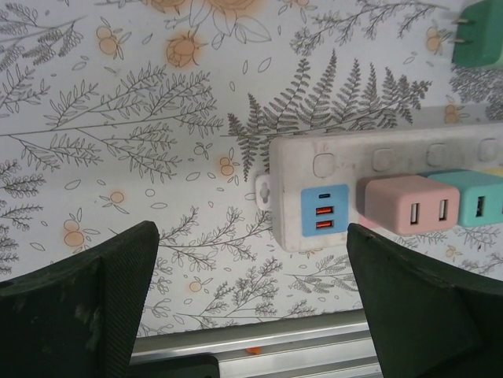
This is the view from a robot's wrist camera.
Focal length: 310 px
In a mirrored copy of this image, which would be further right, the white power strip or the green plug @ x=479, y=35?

the white power strip

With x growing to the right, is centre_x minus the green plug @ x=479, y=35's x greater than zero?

no

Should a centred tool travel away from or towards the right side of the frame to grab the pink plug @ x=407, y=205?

towards

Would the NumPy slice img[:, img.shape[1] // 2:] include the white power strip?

yes

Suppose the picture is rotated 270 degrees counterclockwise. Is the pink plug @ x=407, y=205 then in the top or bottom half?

bottom

